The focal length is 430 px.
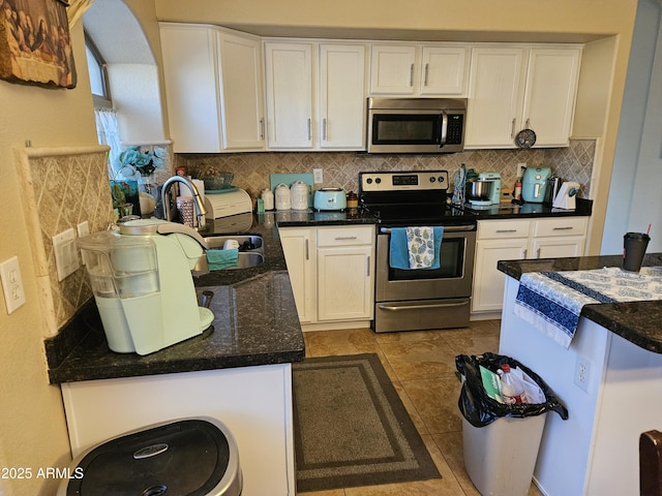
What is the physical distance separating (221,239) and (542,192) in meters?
2.78

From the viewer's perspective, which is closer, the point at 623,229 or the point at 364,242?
the point at 364,242

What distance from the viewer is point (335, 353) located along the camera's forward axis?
309cm

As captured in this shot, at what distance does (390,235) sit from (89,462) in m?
2.43

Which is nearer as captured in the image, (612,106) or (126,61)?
(126,61)

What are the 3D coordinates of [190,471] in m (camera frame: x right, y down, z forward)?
(-0.33, 0.52, 1.01)

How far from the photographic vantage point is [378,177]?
3672 mm

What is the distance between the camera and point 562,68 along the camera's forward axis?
3.44 m

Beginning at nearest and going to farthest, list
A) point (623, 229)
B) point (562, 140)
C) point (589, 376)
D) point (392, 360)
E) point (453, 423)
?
1. point (589, 376)
2. point (453, 423)
3. point (392, 360)
4. point (562, 140)
5. point (623, 229)

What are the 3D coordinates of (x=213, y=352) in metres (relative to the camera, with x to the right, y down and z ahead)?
(-0.34, 0.30, 1.23)

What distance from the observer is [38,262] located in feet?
3.55

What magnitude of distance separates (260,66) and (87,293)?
7.62ft

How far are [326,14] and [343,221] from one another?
1394 mm

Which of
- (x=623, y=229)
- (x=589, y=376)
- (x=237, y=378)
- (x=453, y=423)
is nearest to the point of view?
(x=237, y=378)

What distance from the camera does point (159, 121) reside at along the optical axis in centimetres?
281

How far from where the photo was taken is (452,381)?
8.89 ft

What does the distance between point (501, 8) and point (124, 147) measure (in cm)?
274

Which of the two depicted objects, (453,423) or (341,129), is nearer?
(453,423)

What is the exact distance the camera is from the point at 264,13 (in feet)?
9.25

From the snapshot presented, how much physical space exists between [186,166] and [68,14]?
2.16 m

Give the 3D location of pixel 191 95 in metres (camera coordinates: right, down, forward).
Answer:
(-0.95, -1.04, 2.94)

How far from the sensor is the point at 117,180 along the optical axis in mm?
2734

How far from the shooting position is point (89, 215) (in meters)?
1.38
